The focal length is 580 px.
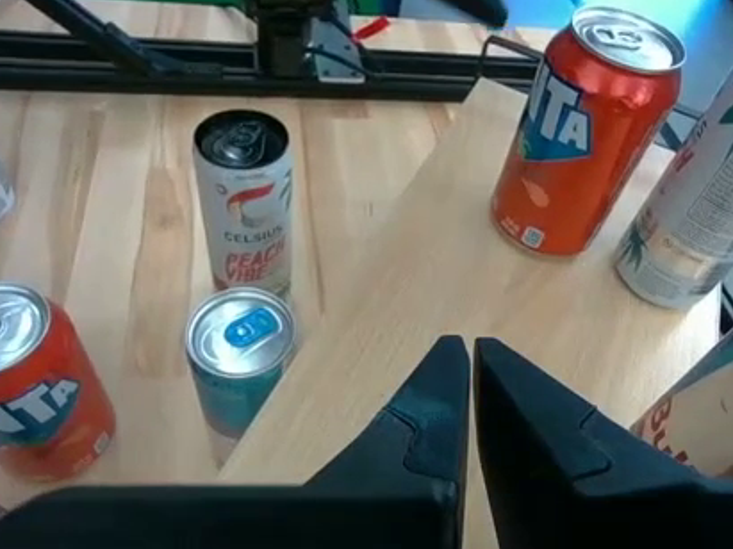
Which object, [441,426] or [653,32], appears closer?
[441,426]

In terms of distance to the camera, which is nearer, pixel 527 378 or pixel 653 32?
pixel 527 378

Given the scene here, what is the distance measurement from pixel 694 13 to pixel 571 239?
3438 mm

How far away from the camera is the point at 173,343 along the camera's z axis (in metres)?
0.433

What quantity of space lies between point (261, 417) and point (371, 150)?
0.397 meters

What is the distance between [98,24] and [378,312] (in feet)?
1.485

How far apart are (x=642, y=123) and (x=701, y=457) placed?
0.519 ft

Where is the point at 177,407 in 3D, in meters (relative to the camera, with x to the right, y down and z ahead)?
(-0.125, 0.089, 0.403)

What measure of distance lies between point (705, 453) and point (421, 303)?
16.1 cm

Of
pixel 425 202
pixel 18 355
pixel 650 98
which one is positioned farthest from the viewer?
pixel 425 202

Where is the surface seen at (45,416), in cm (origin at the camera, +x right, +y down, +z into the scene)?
(-16.0, 7.1, 30.8)

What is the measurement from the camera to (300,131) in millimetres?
603

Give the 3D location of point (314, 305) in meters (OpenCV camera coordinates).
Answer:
(-0.039, 0.024, 0.466)

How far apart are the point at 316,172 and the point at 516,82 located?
0.978 ft

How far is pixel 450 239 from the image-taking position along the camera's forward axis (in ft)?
1.067

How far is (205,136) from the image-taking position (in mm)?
347

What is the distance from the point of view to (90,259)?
47.3 cm

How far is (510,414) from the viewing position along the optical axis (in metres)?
0.075

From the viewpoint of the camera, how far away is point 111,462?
0.376 meters

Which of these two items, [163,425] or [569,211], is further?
[163,425]

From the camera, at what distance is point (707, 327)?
302mm

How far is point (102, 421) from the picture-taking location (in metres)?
0.363

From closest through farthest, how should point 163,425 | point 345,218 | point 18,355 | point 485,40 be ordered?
point 18,355 < point 163,425 < point 345,218 < point 485,40
